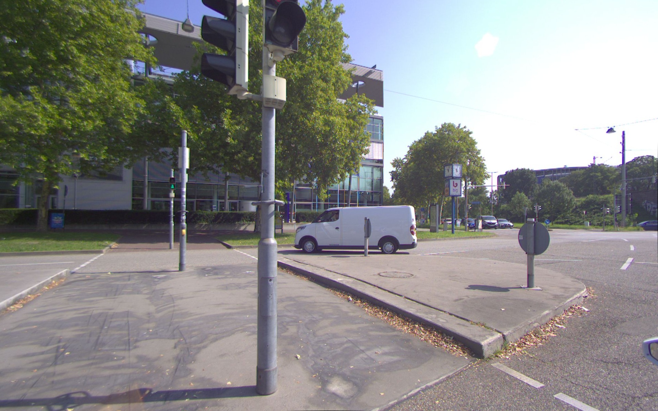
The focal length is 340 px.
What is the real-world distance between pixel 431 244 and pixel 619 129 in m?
46.6

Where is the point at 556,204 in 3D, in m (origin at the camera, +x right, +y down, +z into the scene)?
(42.30, -0.55, 63.54)

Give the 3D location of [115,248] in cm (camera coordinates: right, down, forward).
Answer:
(-925, 166, 1443)

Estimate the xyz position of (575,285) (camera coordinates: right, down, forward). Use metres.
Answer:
(4.52, 1.38, 6.24)

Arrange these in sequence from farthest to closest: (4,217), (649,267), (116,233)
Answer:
(4,217) → (116,233) → (649,267)

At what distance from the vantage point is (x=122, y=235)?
19249mm

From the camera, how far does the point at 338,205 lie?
45.3ft

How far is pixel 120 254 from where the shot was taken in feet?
40.2

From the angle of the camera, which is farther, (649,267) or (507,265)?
(649,267)

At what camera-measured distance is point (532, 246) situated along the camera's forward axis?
20.1 feet

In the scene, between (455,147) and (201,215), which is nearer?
(201,215)

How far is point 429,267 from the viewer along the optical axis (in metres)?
7.93

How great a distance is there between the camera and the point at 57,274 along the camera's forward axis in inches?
295

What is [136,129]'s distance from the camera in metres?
24.4

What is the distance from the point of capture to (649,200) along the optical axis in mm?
57617

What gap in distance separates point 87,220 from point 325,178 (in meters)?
18.9

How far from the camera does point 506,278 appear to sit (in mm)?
6686

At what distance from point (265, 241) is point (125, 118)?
18.0 metres

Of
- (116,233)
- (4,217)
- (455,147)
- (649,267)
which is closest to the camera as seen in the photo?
(649,267)

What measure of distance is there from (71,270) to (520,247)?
1032 cm

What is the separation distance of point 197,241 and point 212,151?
494 centimetres

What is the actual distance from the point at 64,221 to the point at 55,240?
11567 millimetres

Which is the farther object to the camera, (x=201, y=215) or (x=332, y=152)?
(x=201, y=215)
